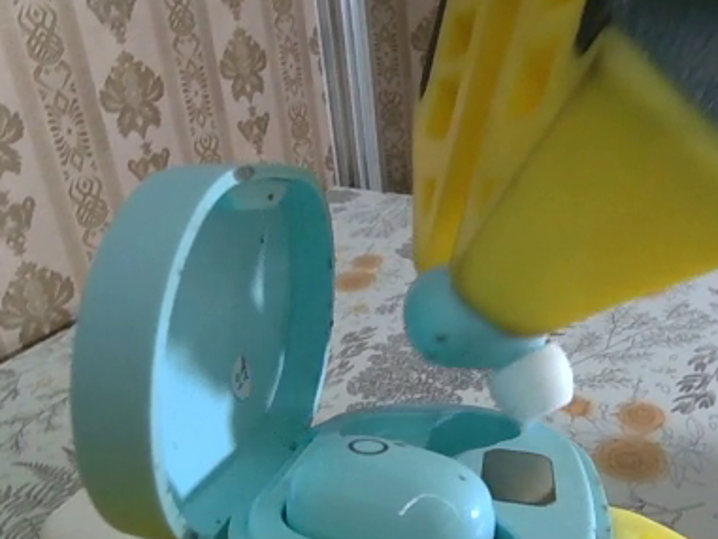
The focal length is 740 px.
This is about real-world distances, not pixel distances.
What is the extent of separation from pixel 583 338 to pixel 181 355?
466 mm

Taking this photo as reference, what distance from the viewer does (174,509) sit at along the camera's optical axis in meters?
0.07

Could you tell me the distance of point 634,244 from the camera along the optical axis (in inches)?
3.35

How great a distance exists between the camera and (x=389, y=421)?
102mm

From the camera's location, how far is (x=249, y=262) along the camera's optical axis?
3.74 inches

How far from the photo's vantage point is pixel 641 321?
522mm

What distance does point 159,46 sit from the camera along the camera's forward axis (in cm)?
67.2

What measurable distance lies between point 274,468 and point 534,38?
0.199 ft

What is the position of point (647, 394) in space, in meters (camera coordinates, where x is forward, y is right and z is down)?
(0.440, 0.179, 0.078)

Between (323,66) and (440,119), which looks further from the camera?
(323,66)

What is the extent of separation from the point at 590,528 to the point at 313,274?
0.05m

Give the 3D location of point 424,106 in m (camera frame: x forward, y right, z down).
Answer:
(0.123, 0.011, -0.027)

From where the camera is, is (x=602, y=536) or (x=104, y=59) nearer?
(x=602, y=536)

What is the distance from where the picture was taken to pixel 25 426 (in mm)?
486

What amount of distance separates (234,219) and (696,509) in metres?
0.34

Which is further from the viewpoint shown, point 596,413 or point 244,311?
point 596,413

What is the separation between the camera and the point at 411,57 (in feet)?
2.72

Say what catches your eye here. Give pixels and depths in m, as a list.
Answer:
- open blue charging case (198, 359): 0.085 m
- earbud (466, 334): 0.098 m
